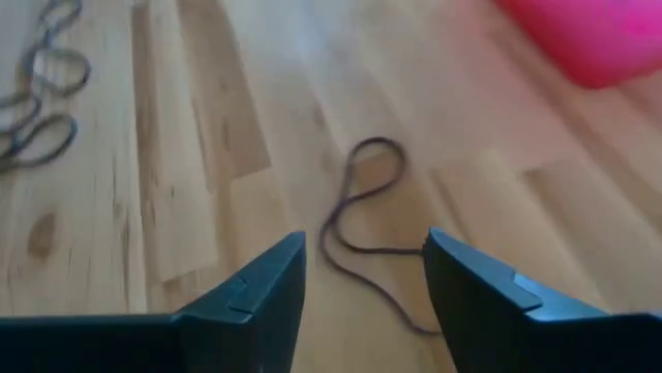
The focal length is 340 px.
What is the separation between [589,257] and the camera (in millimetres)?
169

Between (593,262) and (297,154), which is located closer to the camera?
(593,262)

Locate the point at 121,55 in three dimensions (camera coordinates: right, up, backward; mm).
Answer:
(-186, 113, -286)

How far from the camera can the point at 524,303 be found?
0.202 ft

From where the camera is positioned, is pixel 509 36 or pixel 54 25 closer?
pixel 509 36

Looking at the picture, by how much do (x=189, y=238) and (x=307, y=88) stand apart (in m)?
0.129

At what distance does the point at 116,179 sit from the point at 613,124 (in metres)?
0.320

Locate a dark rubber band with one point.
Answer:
[336, 211]

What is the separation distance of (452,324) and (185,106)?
0.238 meters

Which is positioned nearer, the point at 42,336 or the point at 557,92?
the point at 42,336

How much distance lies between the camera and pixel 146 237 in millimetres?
204

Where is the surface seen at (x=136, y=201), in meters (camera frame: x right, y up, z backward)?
(-0.131, -0.009, -0.216)

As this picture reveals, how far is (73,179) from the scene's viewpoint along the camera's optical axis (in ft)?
0.755

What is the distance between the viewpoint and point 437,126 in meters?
0.216

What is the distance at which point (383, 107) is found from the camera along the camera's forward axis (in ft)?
0.747

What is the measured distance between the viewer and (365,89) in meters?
0.237

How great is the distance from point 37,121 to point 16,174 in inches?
1.88

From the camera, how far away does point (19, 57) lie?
30.0cm
